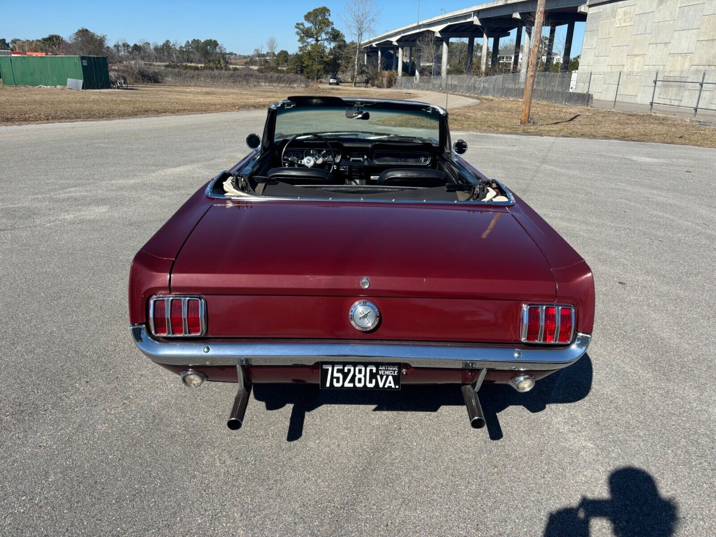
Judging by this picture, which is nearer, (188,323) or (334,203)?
(188,323)

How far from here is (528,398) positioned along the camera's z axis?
2889 millimetres

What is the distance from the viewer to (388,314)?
207cm

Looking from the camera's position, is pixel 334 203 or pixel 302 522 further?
pixel 334 203

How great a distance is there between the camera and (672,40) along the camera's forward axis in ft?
90.9

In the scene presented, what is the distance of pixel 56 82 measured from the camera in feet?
132

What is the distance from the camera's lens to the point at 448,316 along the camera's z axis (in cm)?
208

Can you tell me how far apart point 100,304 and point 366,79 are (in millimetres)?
68490

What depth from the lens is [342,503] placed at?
2.12 m

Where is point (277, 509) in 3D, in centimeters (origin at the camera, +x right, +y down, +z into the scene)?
(-32, 96, 207)

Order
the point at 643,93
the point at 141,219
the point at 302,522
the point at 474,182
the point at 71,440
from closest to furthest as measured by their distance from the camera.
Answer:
the point at 302,522
the point at 71,440
the point at 474,182
the point at 141,219
the point at 643,93

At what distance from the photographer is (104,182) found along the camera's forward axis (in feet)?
26.6

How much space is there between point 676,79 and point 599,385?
1194 inches

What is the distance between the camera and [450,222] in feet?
8.41

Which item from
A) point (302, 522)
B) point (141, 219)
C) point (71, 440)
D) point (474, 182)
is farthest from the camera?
point (141, 219)

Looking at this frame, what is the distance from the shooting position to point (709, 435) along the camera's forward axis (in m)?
2.57

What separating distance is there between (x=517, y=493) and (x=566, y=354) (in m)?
0.63

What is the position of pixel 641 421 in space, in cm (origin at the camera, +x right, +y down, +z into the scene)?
(147, 79, 268)

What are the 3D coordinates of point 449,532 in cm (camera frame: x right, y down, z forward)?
(35, 101, 199)

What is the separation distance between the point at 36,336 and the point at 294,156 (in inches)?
87.6

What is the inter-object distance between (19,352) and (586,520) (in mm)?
3192

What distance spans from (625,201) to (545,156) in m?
4.55

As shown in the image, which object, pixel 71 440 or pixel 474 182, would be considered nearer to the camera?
pixel 71 440
